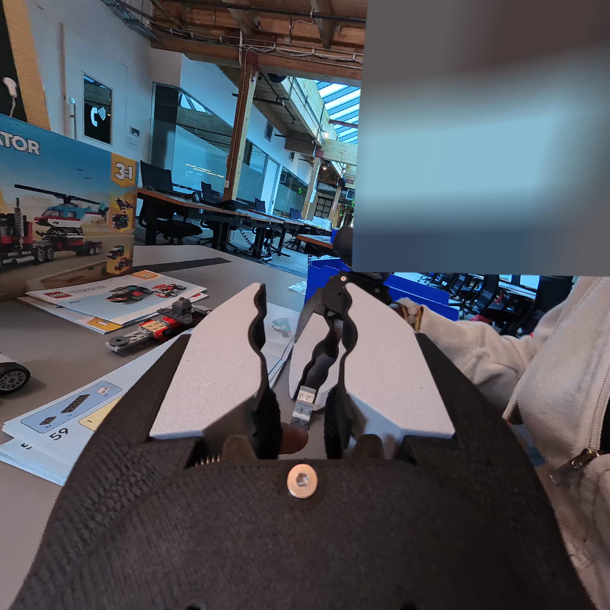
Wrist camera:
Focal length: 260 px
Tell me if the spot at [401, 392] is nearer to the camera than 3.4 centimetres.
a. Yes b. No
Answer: b.
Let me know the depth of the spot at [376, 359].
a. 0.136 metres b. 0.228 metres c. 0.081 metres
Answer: c.
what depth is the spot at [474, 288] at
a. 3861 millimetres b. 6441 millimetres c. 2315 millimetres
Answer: a.
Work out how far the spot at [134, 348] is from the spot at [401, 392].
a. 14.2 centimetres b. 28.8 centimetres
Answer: b.
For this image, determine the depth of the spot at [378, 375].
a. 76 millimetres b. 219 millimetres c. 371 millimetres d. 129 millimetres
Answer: a.
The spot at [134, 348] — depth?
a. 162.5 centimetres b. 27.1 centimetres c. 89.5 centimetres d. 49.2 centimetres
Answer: b.
